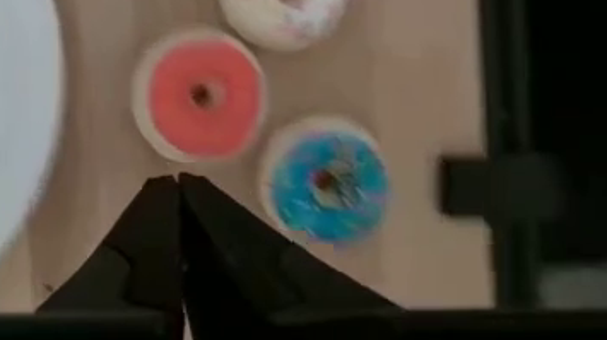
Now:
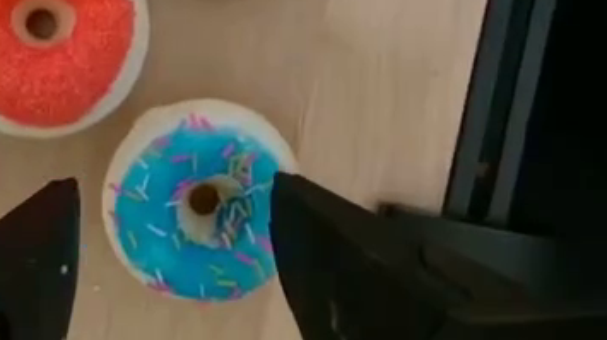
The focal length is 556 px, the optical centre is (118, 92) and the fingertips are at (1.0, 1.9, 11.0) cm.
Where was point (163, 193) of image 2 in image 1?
[300, 181]
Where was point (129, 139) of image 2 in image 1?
[269, 153]
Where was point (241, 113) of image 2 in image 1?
[334, 121]
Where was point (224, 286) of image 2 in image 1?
[350, 228]
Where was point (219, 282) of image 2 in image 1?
[346, 227]
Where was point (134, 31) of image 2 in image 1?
[259, 88]
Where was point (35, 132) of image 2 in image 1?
[212, 159]
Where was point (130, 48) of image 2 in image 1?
[259, 99]
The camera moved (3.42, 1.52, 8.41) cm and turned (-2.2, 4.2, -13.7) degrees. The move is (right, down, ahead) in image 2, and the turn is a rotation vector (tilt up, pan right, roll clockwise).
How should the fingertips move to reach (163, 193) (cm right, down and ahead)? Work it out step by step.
Match in image 1: (300, 181)
Lens distortion: small
With the camera's turn undone = (300, 181) rotated by (2.2, -4.2, 13.7) degrees = (232, 193)
Shift in x = 232 - 163 = 69 px
Pixels from centre = 232 - 118 = 114 px
Depth = (focal length × move right - pixels from centre × move ahead) / shift = (556 × 3.42 - 114 × 8.41) / 69 = (1901.52 - 958.74) / 69 = 942.78 / 69 = 13.7 cm
Right of the camera = (x - centre x) × depth / focal length = (163 - 118) × 13.7 / 556 = 1.1 cm
Down from the camera = (y - centre y) × depth / focal length = (193 - 92) × 13.7 / 556 = 2.5 cm
Offset = (right, down, depth) - fingertips = (1.1, 2.5, 13.7) - (1.0, 1.9, 11.0) = (0.1, 0.6, 2.7) cm
If I closed now, would that point be between the fingertips? no
